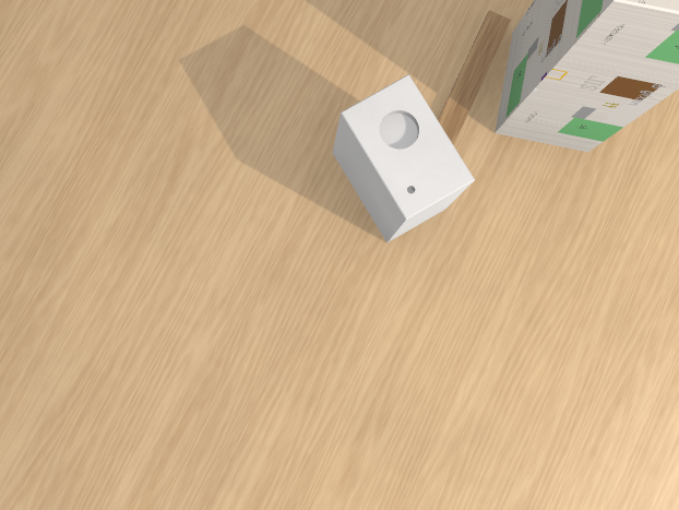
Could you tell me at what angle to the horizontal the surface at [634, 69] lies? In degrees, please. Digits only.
90
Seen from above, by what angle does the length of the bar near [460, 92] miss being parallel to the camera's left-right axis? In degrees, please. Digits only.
65
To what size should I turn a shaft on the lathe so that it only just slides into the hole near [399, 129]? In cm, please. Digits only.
2.0
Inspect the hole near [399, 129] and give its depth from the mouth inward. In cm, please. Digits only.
0.5
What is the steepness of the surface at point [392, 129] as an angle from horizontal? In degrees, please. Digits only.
0
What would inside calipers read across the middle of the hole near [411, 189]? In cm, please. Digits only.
0.4
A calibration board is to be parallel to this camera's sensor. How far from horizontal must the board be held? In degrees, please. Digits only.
9
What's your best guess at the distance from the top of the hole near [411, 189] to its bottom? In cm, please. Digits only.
0.6
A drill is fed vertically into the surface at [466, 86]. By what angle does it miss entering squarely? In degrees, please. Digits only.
0
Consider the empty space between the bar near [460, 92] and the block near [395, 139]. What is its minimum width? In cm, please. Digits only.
0.5
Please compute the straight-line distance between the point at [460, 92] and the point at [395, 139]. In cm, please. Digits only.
9.5
